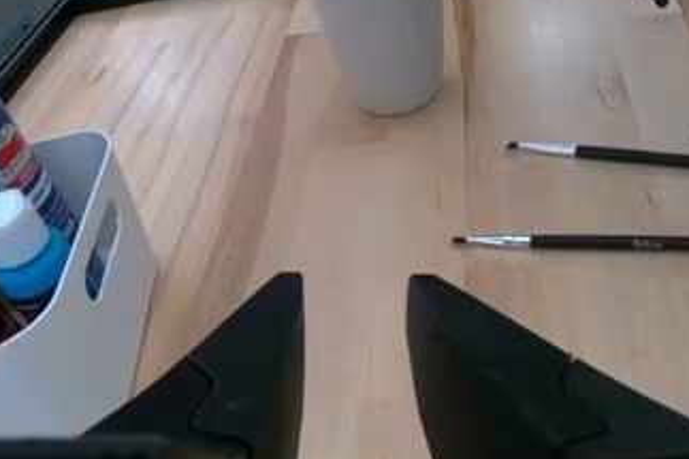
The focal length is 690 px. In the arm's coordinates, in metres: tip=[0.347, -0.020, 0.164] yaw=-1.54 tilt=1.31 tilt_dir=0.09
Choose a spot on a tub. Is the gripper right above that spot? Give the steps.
Tub: pixel (88, 312)
Where the gripper would land: below the picture
Error right in the picture: about -0.125 m
Error up in the picture: about 0.128 m
Picture right, in the arm's axes = (cos(yaw), sin(yaw)) = (cos(-1.54), sin(-1.54)) = (0.031, -1.000)
Picture up, in the arm's axes = (-sin(yaw), cos(yaw)) = (1.000, 0.031)
Move = error right * picture right + error up * picture up = -0.125 * (0.031, -1.000) + 0.128 * (1.000, 0.031) = (0.124, 0.129) m
Goal = tip + move = (0.347, -0.020) + (0.124, 0.129) = (0.471, 0.109) m
Length of the move = sqrt(0.124^2 + 0.129^2) = 0.179 m
Lined up (within 0.02 m)? 0.179 >= 0.02, so no
